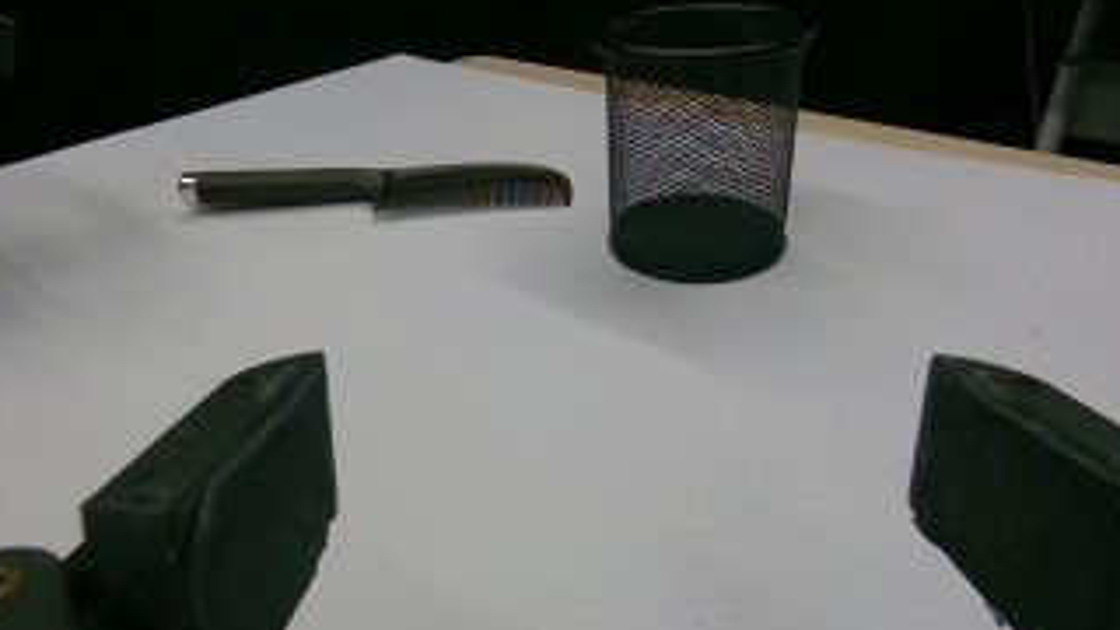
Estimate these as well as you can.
Question: From the camera's view, to catch the comb near [481, 183] before it topples sideways into the cup near [701, 57], put the support on its left or right side?
Answer: right

Question: If this photo were flipped left to right, would the comb near [481, 183] appear to the right or left of the cup near [701, 57]?
Answer: right

